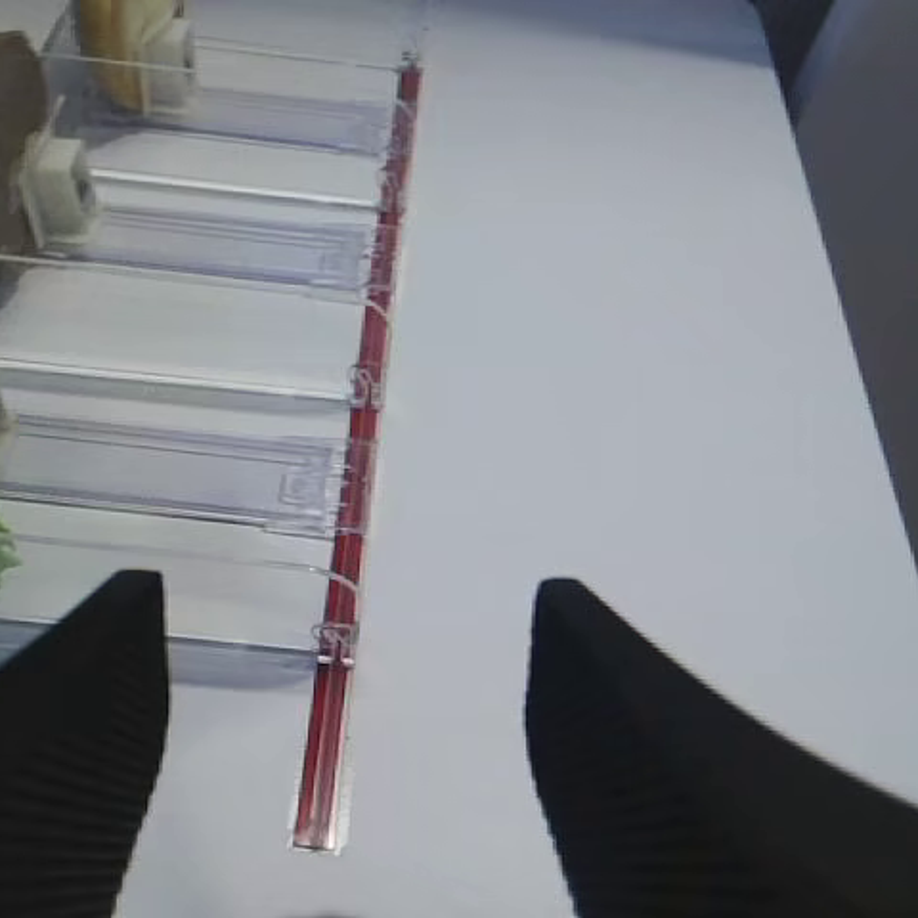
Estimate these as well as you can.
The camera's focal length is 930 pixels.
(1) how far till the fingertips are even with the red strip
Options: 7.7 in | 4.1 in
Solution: 4.1 in
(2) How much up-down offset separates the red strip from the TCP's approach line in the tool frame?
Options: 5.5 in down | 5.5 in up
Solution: 5.5 in down
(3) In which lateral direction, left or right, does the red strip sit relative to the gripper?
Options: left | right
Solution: left
